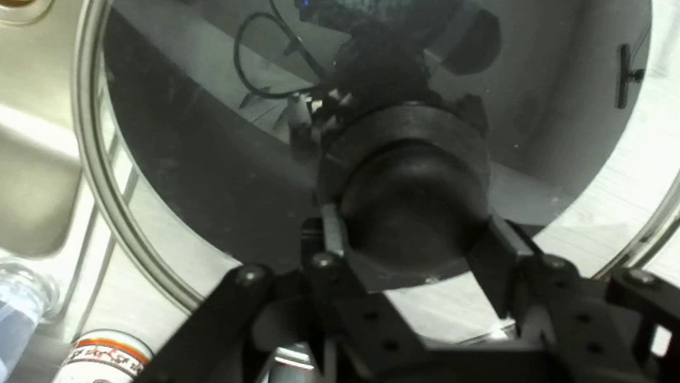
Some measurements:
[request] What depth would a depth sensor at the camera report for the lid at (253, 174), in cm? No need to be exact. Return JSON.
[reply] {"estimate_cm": 19}
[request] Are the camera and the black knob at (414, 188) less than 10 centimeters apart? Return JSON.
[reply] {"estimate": false}
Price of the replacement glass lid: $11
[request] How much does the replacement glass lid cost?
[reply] $11
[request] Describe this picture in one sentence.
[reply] A black gripper is over the black knob of a round glass lid with a metal rim, with a sink and a can with an orange band off to the left.
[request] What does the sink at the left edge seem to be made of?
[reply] Stainless steel
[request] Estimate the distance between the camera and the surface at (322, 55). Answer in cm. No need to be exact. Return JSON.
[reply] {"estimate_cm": 16}
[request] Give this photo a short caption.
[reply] Robot gripper at a glass lid's knob
